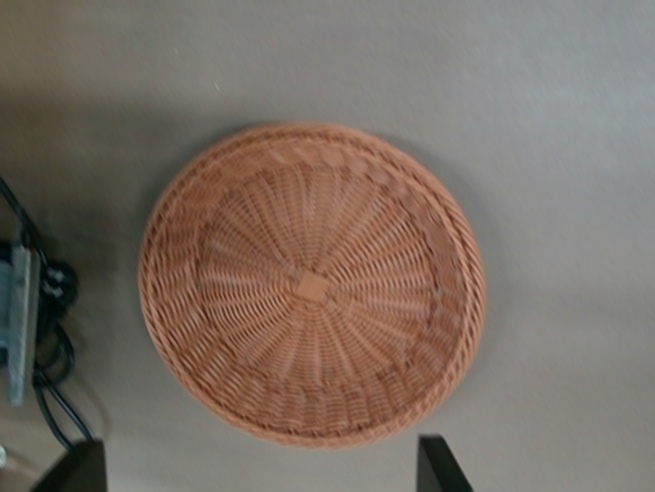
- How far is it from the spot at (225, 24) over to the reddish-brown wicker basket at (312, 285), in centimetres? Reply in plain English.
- distance from the spot at (225, 24) to the reddish-brown wicker basket at (312, 285) is roughly 23.1 cm
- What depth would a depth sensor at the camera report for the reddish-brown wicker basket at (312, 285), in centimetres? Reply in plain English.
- Measured from the camera, the reddish-brown wicker basket at (312, 285) is 48.4 cm away.
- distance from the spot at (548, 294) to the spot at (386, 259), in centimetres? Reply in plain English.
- The straight-line distance between the spot at (548, 294) and the spot at (386, 259) is 15.1 cm.
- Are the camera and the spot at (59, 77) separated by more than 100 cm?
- no
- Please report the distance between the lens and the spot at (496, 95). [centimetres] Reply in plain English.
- The spot at (496, 95) appears at a camera distance of 43.1 cm.
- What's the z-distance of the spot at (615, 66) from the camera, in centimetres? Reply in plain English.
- The distance from the camera to the spot at (615, 66) is 41.4 cm.
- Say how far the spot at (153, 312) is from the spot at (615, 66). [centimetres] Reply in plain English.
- distance from the spot at (153, 312) to the spot at (615, 66) is roughly 43.1 cm
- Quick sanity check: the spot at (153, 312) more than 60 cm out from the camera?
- no
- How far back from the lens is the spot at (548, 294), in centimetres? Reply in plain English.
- The spot at (548, 294) lies at roughly 47.6 cm from the camera.
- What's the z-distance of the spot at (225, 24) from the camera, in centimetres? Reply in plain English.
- The range from the camera to the spot at (225, 24) is 44.0 cm.
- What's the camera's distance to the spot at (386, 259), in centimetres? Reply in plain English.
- From where the picture was taken, the spot at (386, 259) is about 46.9 cm away.
